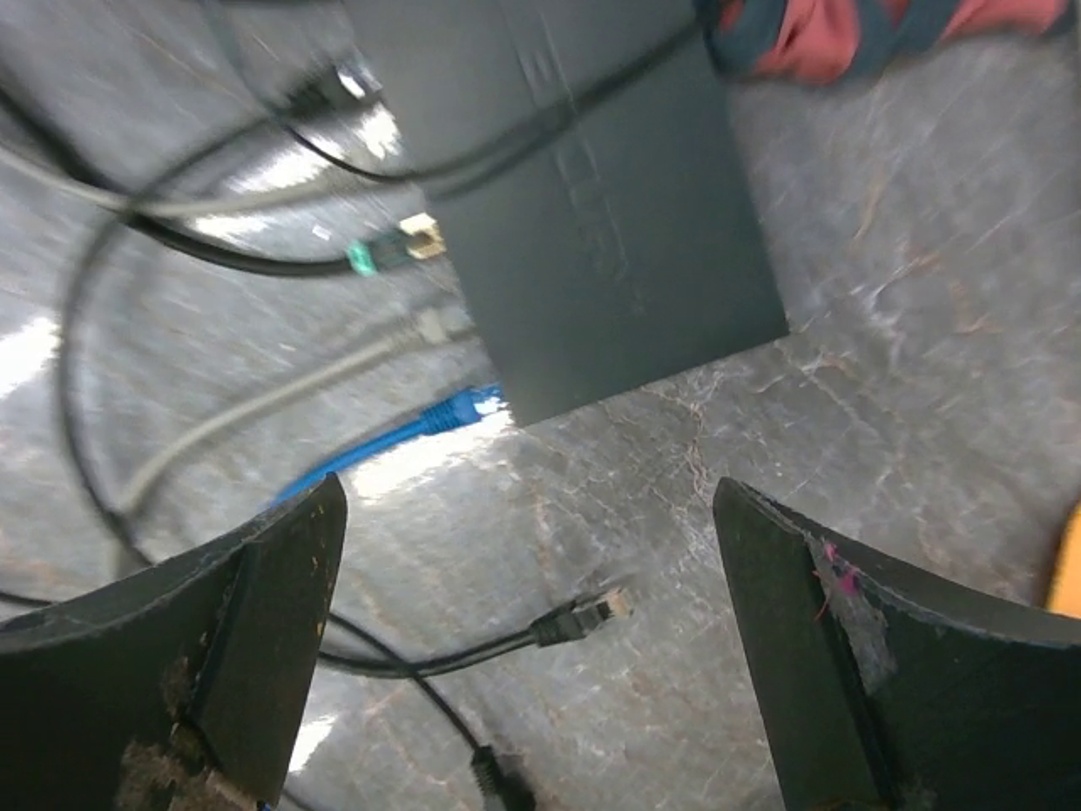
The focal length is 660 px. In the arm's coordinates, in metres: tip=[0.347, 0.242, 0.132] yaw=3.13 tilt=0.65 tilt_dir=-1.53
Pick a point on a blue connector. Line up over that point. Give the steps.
Blue connector: at (463, 409)
Going straight down, the gripper lands at: (540, 414)
Offset right in the picture ≈ -0.028 m
Offset up in the picture ≈ 0.000 m
Picture right, in the arm's axes = (cos(yaw), sin(yaw)) = (cos(3.13), sin(3.13)) = (-1.000, 0.012)
Picture up, in the arm's axes = (-sin(yaw), cos(yaw)) = (-0.012, -1.000)
Move = offset right × picture right + offset up × picture up = -0.028 × (-1.000, 0.012) + 0.000 × (-0.012, -1.000) = (0.028, 0.000) m
Target = tip + move = (0.347, 0.242) + (0.028, 0.000) = (0.375, 0.242) m
Distance to move = √(0.028² + 0.000²) = 0.028 m
Lined up already (within 0.02 m)? 0.028 ≥ 0.02, so no
